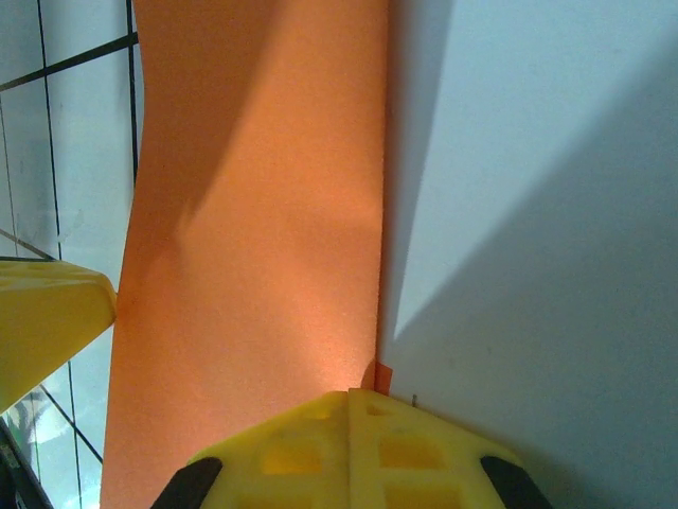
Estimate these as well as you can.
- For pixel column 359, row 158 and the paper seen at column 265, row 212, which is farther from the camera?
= paper seen at column 265, row 212
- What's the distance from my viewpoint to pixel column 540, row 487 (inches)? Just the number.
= 2.7
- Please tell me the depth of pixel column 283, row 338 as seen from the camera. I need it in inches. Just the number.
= 4.2
